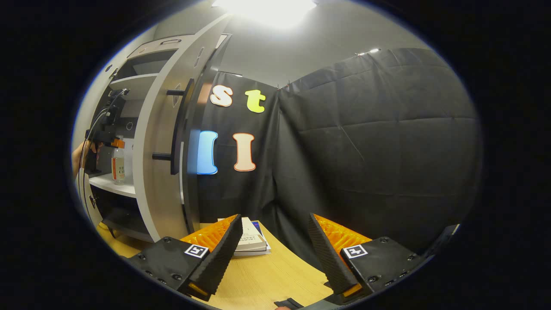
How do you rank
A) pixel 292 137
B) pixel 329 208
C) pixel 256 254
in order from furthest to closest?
pixel 292 137
pixel 329 208
pixel 256 254

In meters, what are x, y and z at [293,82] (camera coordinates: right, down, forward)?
(0.169, -0.814, 1.101)

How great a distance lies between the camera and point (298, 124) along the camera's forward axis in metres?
1.001

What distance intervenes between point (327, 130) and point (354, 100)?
27.9 centimetres

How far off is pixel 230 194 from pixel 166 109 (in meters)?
0.867

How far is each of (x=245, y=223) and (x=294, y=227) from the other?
434 millimetres

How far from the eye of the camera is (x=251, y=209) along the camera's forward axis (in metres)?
1.007

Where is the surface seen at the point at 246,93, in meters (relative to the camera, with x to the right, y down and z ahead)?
(-0.260, -0.657, 1.076)

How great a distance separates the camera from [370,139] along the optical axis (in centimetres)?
57.6

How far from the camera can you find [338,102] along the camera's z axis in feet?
2.415

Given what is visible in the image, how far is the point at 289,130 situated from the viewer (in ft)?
3.562

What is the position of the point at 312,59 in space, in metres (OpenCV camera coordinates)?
(0.455, -1.371, 1.209)

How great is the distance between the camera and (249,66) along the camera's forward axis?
3.970ft

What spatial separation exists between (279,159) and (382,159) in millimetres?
767

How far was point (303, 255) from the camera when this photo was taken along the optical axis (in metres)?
0.749

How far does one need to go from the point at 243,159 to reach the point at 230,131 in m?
0.256

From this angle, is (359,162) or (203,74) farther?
(359,162)

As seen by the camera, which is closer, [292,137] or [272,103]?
[292,137]

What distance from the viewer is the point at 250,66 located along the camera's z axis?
1217mm

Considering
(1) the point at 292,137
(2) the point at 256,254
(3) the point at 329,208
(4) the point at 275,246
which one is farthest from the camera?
(1) the point at 292,137

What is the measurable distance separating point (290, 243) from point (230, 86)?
1.518 m

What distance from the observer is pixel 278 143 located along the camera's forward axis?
1.156m

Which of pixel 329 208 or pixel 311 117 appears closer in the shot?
pixel 329 208
